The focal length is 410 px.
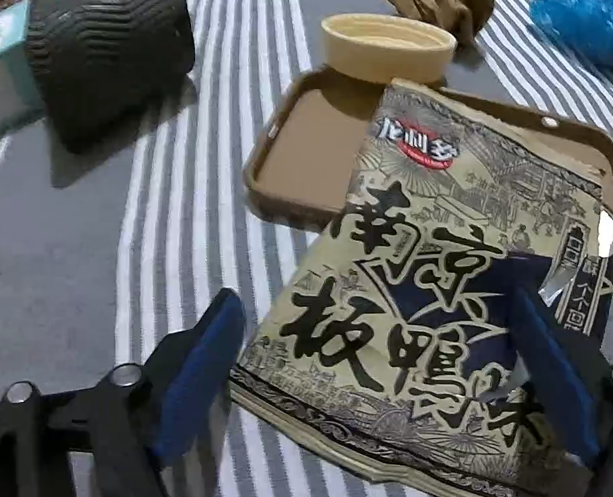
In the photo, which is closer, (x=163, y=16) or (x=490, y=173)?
(x=490, y=173)

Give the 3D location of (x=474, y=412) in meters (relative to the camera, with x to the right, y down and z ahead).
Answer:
(0.040, 0.043, 0.093)

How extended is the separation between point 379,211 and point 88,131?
135 mm

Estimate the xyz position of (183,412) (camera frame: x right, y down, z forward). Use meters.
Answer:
(-0.026, 0.034, 0.077)

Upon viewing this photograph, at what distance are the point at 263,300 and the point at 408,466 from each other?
66mm

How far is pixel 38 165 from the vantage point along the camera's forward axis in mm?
168

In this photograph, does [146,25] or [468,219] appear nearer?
[468,219]

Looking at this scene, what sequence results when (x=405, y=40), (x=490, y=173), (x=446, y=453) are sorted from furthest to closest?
(x=405, y=40), (x=490, y=173), (x=446, y=453)

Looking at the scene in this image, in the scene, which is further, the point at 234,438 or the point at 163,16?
the point at 163,16

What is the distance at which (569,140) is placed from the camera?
0.15 meters

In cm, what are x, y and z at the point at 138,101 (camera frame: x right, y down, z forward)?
(-7.9, -6.4, 17.0)

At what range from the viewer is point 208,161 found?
0.16 metres

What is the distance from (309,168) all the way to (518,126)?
0.09 metres

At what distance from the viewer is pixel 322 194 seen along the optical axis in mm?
144

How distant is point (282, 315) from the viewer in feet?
0.35

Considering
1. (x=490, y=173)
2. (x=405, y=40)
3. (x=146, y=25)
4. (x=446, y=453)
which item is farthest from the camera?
(x=405, y=40)

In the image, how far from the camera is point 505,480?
88 millimetres

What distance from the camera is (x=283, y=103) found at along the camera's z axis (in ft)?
0.54

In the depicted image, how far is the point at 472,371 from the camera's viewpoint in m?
0.10

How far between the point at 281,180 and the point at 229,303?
0.06 metres

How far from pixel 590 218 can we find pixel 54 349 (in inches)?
7.37

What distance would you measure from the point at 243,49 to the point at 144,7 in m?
0.07

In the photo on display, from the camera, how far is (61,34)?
0.13 meters
